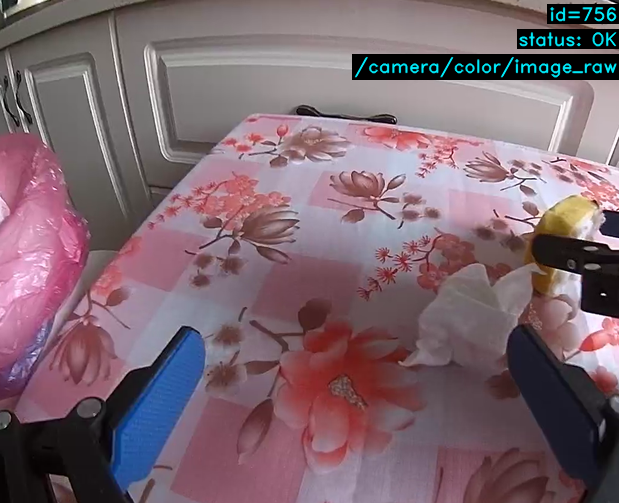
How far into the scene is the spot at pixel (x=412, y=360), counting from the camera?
16.5 centimetres.
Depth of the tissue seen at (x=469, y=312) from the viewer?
15.8 centimetres.
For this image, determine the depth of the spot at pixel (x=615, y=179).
32.1 centimetres.
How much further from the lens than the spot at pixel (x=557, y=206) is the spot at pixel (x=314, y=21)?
18.1 centimetres.
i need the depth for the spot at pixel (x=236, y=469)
14.7 centimetres.
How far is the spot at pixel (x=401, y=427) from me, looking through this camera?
15.8 centimetres.
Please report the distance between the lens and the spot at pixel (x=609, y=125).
33.2 centimetres.
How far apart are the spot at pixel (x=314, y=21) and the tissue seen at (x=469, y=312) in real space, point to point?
37.3 centimetres.
